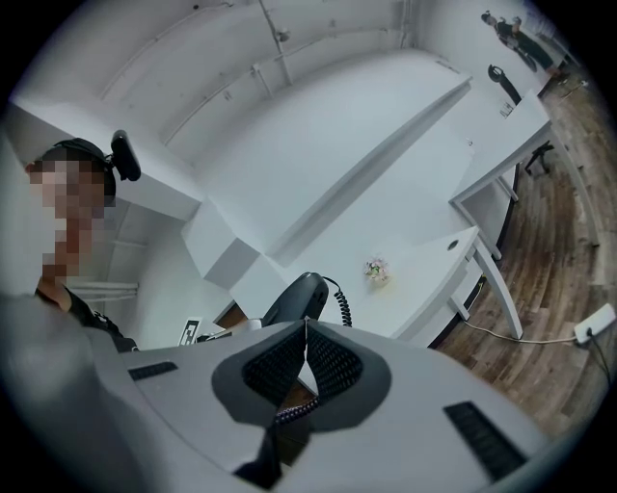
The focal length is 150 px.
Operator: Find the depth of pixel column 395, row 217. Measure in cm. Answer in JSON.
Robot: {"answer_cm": 98.9}
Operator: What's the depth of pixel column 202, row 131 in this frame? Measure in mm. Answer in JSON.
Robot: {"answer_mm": 1201}
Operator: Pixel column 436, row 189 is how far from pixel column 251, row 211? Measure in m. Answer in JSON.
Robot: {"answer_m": 1.516}
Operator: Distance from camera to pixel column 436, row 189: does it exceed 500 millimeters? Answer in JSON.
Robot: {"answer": true}
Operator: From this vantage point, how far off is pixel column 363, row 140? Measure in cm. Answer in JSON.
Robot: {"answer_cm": 96.1}
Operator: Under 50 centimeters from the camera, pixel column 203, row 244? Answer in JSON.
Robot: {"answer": false}
